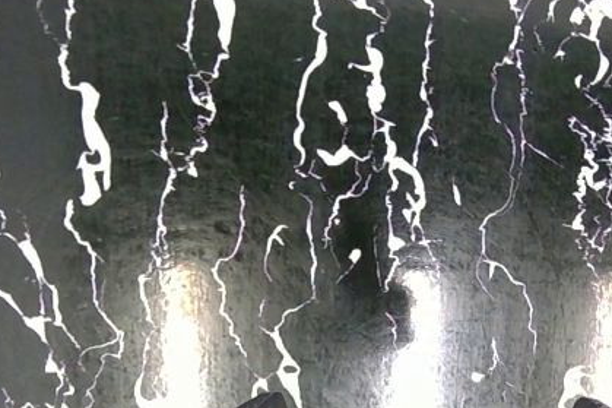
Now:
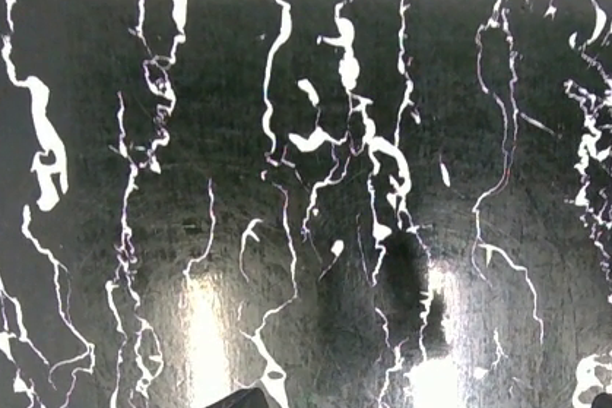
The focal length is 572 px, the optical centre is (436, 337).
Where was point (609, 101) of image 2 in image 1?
[607, 138]
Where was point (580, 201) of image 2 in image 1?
[576, 225]
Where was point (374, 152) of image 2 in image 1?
[394, 170]
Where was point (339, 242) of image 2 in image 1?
[357, 250]
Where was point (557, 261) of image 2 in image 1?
[552, 278]
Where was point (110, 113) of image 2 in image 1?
[154, 120]
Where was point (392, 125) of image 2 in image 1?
[411, 146]
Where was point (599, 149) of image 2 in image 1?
[596, 180]
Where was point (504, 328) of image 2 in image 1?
[501, 337]
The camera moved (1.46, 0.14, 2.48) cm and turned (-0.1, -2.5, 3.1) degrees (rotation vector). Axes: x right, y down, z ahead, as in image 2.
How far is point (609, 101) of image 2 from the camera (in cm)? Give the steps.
Match in image 1: (607, 138)
Lens distortion: small
Without the rotation = (607, 138) rotated by (0.1, 2.5, -3.1) degrees = (623, 124)
Parallax in y = 124 - 101 = 23 px
Pixels from centre = 124 - 337 = -213 px
Depth = (focal length * move down - pixels from centre * move ahead) / parallax = (572 * 0.14 - (-213) * 2.48) / 23 = (80.08 - (-528.24)) / 23 = 608.32 / 23 = 26.4 cm
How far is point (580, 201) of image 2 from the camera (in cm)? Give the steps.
Match in image 1: (576, 225)
Lens distortion: small
Without the rotation = (576, 225) rotated by (0.1, 2.5, -3.1) degrees = (596, 214)
Parallax in x = 596 - 580 = 16 px
Pixels from centre = 596 - 436 = 160 px
Depth = (focal length * move right - pixels from centre * move ahead) / parallax = (572 * 1.46 - 160 * 2.48) / 16 = (835.12 - 396.8) / 16 = 438.32 / 16 = 27.4 cm
